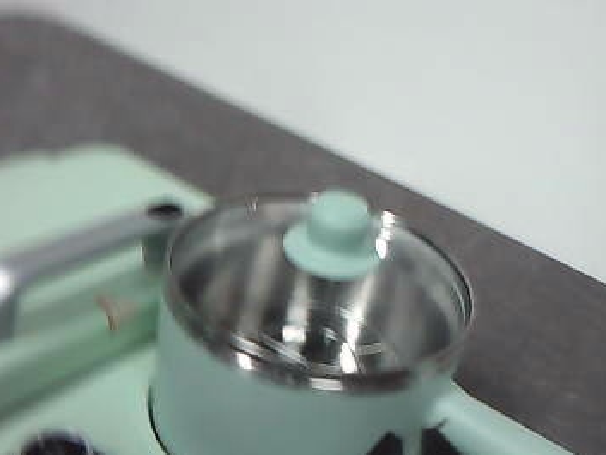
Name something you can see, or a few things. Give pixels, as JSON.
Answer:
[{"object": "lid", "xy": [315, 296]}]

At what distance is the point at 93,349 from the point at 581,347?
401mm

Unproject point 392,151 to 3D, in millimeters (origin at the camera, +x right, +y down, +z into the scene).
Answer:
(96, -82, 839)

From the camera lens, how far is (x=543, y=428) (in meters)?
0.534

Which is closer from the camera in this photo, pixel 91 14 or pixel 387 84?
pixel 387 84

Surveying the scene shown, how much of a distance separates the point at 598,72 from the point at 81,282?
1.601 feet

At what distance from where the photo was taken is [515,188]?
2.508ft

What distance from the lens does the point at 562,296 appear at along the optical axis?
0.692 m

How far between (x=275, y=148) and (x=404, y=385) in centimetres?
53.5

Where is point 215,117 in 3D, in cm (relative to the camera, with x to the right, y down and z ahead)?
(-9.5, -12.1, 88.9)

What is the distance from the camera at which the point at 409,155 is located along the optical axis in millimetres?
828

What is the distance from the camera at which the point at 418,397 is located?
0.353 metres

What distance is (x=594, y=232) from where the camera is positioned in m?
0.728

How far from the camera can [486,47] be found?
2.425 feet

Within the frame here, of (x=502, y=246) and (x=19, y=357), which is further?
(x=502, y=246)

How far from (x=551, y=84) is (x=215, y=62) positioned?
407 mm

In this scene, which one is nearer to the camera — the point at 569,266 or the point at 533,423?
the point at 533,423

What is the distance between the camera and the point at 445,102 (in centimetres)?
78.3
